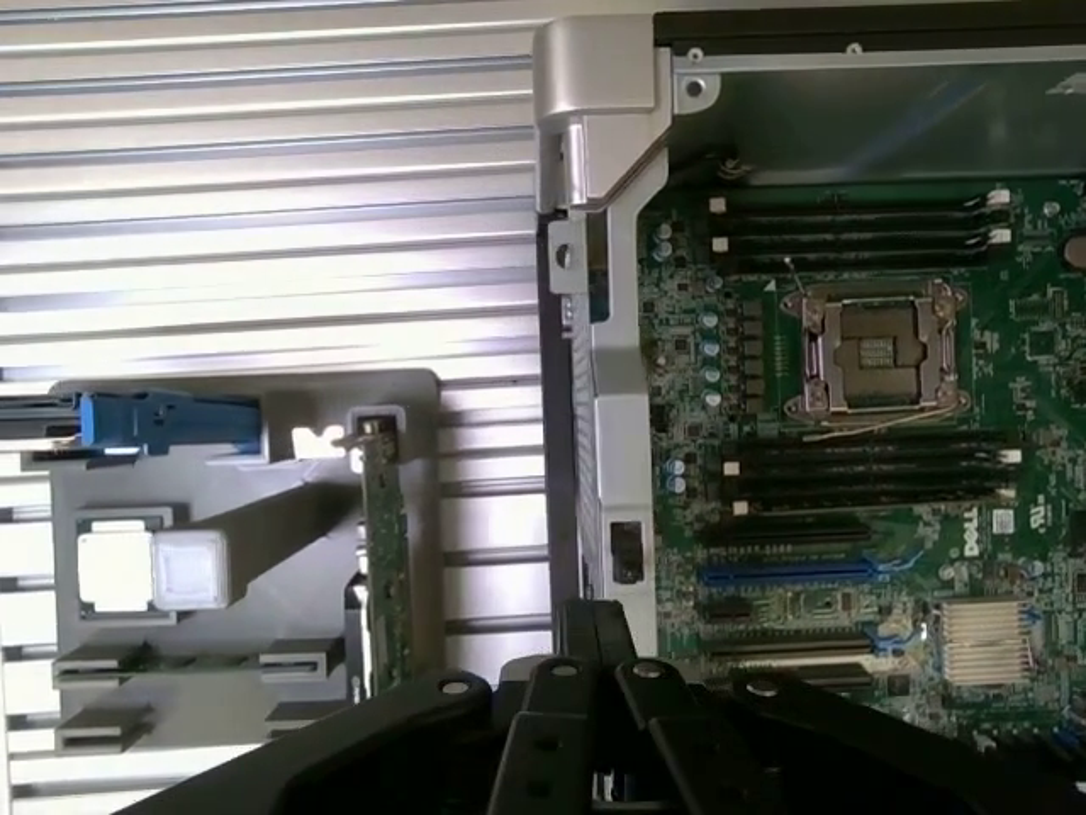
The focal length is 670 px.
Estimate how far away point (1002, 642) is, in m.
0.358
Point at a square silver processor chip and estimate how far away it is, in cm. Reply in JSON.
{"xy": [879, 360], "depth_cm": 35.7}
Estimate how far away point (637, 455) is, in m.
0.208
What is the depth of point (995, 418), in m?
0.360
